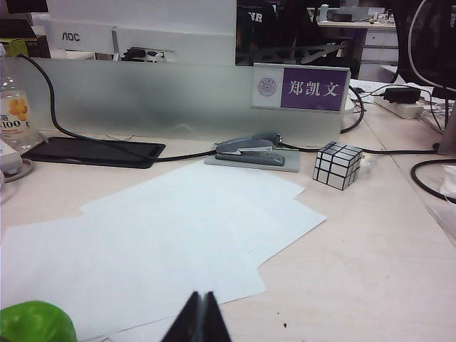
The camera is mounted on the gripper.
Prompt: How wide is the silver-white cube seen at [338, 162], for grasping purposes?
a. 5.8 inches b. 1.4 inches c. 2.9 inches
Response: c

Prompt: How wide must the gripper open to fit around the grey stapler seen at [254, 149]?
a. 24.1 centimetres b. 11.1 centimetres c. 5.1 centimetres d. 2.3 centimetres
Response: c

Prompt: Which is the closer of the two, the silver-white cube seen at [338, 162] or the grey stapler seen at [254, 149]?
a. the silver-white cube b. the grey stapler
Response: a

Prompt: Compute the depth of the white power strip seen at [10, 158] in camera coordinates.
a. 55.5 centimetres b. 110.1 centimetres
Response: a

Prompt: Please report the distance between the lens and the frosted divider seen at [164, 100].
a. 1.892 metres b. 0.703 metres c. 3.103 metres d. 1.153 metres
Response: b

